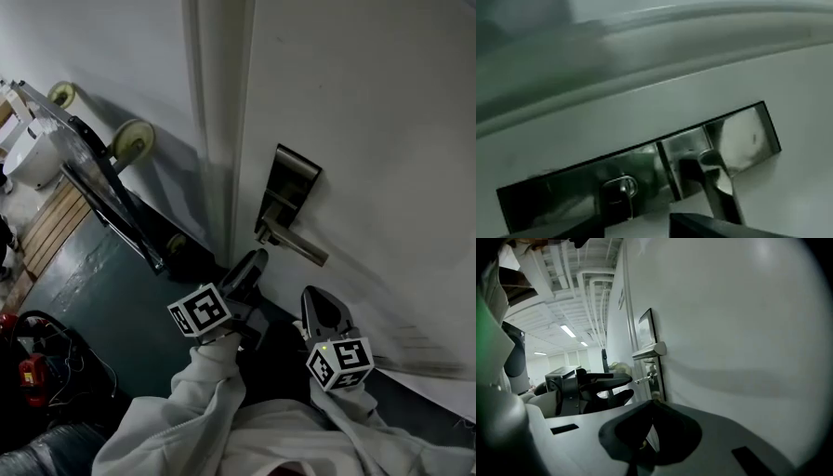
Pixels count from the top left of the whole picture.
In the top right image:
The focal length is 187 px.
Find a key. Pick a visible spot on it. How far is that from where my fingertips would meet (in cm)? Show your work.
Where the fingertips would meet: at (649, 210), depth ~ 11.0 cm
Key: at (619, 196), depth ~ 17.0 cm
Forward = object depth - fingertip depth = 17.0 - 11.0 = 6.0 cm
Right of the fingertips ~ -2.4 cm
Down from the fingertips ~ 1.5 cm
Total distance = sqrt(forward**2 + right**2 + down**2) = sqrt(6.0**2 + (-2.4)**2 + 1.5**2) = 6.6 cm
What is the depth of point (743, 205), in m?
0.189
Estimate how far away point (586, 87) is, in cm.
20.4
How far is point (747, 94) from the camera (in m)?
0.215
